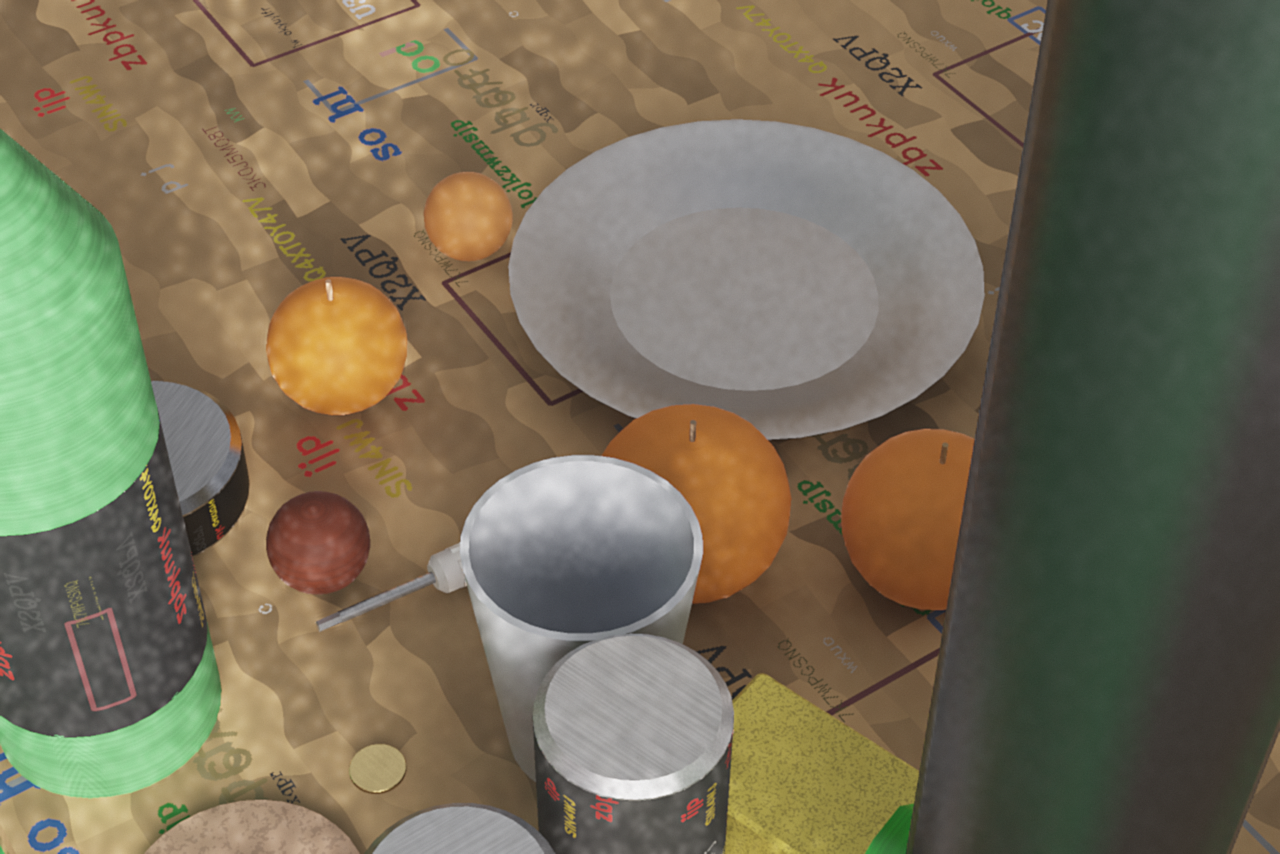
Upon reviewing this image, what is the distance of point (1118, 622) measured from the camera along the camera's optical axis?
0.384 meters

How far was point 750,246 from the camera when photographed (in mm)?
1007

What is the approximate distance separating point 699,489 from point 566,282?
0.663 feet

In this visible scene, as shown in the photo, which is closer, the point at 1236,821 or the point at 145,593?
the point at 1236,821

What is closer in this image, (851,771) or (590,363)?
(851,771)

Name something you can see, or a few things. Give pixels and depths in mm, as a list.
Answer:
- sponge (806, 778): 755 mm
- ball (468, 216): 973 mm

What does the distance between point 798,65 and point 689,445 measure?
36.7 cm

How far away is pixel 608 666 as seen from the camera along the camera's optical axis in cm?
68.4

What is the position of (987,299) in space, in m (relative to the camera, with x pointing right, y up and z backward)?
(0.167, 0.061, -0.988)

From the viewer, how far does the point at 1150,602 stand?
37.7 cm

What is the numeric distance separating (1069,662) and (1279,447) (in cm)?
7.3

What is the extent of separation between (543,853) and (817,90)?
1.880 feet

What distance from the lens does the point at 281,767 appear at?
801 millimetres

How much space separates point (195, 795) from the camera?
79.2cm

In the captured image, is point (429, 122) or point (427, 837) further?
point (429, 122)

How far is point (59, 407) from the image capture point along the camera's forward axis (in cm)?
64.8

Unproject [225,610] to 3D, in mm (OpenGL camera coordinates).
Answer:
(-172, -76, -854)

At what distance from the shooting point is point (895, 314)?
38.18 inches
